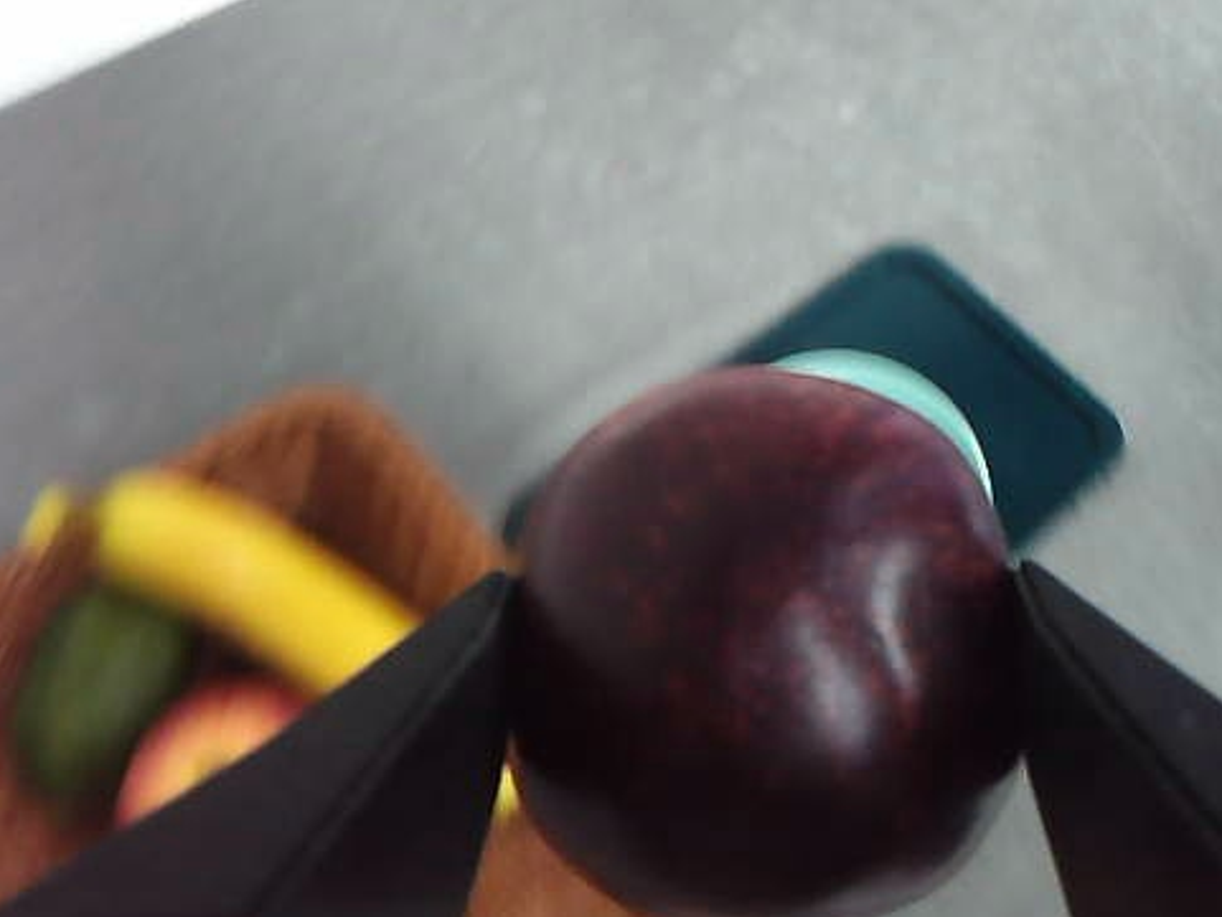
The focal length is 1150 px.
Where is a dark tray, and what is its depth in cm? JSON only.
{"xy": [1004, 400], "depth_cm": 57.0}
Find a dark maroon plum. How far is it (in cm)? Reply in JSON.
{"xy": [771, 643], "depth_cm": 10.1}
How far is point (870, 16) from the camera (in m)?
0.710
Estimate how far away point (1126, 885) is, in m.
0.091
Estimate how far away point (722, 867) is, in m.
0.101
